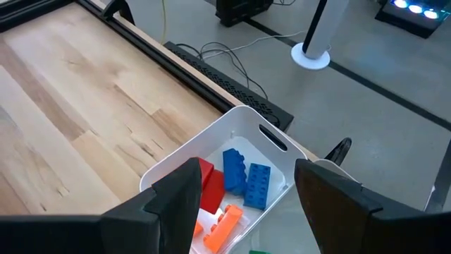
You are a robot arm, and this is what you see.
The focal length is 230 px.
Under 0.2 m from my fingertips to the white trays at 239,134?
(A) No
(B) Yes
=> A
